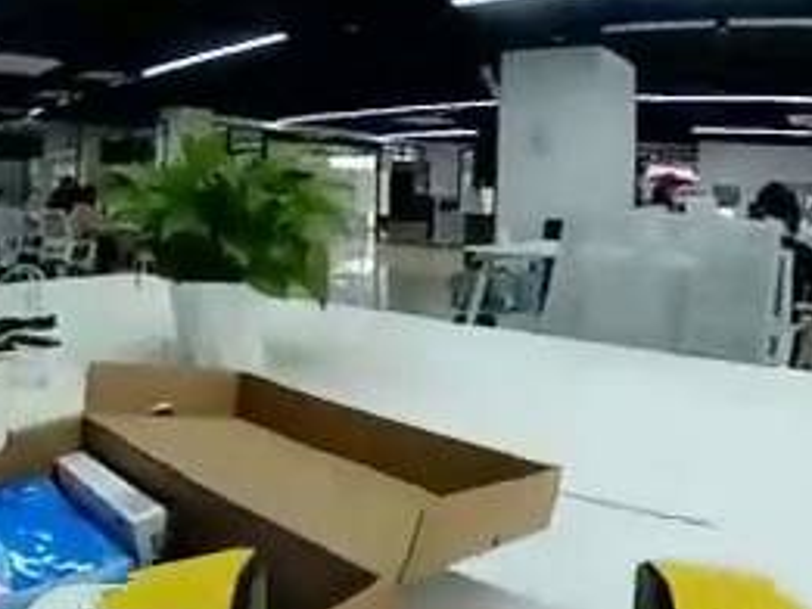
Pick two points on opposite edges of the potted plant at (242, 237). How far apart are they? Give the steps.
True size ≈ 27.3 cm
Opposite edges: (166, 277), (335, 191)
Size in pixels = √((335 − 166)² + (277 − 191)²) = 190 px
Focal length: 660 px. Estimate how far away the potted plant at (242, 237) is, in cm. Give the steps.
Distance = focal length × true size / size in pixels = 660 × 27.3 / 190 = 94.8 cm
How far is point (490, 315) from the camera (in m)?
4.33
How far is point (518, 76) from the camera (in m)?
5.57
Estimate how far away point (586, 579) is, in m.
0.40
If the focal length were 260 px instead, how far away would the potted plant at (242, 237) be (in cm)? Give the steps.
Distance = focal length × true size / size in pixels = 260 × 27.3 / 190 = 37.4 cm
